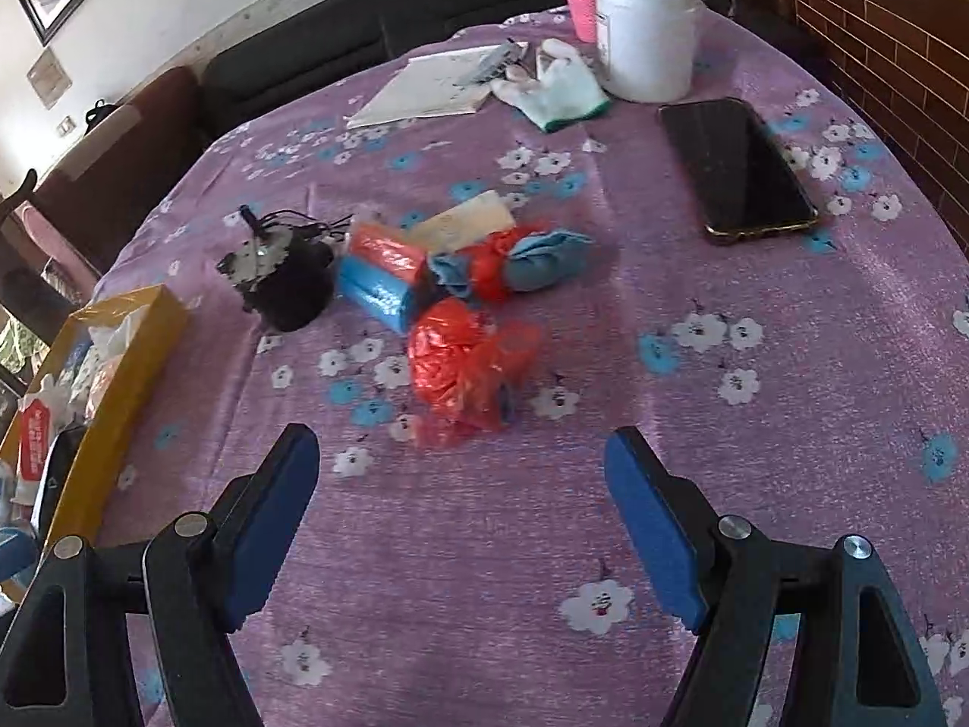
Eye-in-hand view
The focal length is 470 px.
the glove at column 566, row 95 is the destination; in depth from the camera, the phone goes farther
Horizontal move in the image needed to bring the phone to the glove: left.
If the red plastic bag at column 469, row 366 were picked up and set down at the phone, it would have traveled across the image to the right.
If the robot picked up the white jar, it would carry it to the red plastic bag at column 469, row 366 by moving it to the left in the frame.
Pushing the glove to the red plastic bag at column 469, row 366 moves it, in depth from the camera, closer
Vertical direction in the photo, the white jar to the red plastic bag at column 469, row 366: down.
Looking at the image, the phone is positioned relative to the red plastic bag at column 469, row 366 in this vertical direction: up.
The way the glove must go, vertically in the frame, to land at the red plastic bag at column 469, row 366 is down.
